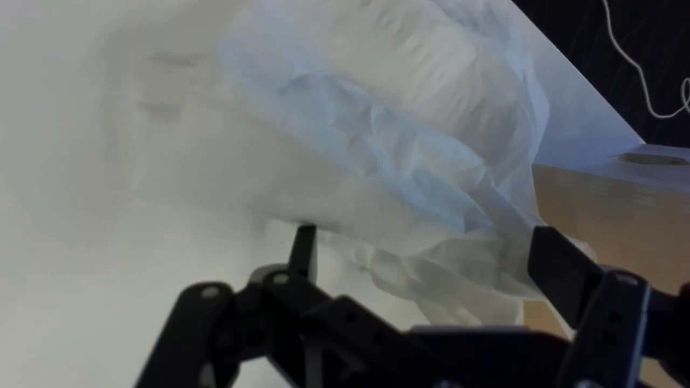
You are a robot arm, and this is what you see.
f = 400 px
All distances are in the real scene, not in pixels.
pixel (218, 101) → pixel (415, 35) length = 9.5 centimetres
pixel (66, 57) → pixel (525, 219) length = 17.8 centimetres
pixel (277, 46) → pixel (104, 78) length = 6.2 centimetres
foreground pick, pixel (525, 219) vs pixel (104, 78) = Pixel (104, 78)
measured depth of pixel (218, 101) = 14.7 centimetres
